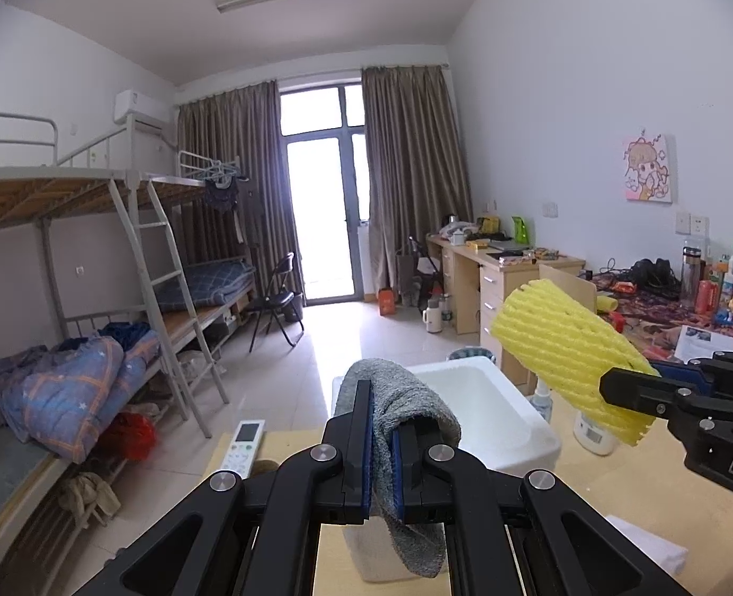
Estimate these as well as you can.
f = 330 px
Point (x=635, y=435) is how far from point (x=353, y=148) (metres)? roughly 3.776 m
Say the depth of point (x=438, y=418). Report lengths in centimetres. Close to 9.5 cm.
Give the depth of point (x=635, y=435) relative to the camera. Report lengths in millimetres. 109 mm, roughly.
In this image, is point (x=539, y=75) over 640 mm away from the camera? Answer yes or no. Yes
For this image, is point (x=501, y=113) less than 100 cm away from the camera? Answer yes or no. No
